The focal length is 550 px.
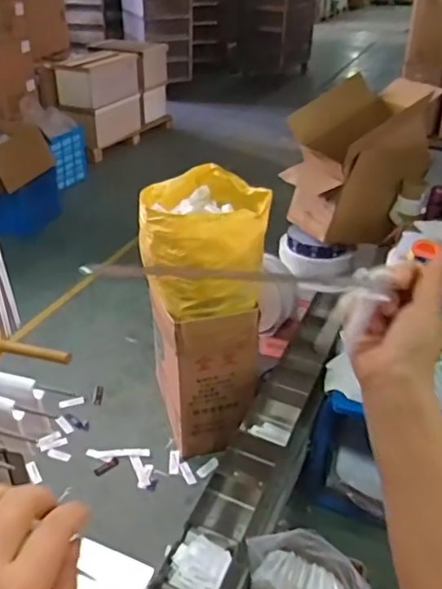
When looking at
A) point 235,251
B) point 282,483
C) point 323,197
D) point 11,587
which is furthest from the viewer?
point 323,197

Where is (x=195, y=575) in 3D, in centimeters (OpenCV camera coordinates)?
(-5.6, 58.1, 114.9)

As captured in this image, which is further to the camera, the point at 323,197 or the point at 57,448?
the point at 323,197

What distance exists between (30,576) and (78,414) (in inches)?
69.82

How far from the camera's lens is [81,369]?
2098 millimetres

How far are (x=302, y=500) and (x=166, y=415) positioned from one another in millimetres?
552

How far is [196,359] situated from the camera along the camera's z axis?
64.12 inches

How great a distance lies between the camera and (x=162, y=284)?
5.130ft

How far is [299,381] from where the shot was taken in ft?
5.667

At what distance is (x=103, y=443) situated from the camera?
1.887 m

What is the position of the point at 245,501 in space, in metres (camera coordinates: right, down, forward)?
(0.055, 0.512, 1.386)

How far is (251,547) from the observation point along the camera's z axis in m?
1.210

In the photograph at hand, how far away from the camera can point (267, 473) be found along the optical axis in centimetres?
145.8

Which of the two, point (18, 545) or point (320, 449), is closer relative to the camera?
point (18, 545)

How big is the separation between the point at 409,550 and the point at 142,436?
158.1cm

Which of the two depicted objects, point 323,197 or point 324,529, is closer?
point 324,529

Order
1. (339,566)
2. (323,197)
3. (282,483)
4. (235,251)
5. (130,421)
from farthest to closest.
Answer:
(323,197)
(130,421)
(282,483)
(235,251)
(339,566)

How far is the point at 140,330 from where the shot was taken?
229.5 centimetres

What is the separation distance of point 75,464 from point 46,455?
0.109m

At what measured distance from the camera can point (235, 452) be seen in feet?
4.839

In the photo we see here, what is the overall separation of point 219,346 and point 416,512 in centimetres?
122.9

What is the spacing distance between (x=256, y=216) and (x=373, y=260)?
1027 mm

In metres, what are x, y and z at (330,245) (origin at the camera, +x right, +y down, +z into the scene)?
(0.454, -0.209, 2.378)
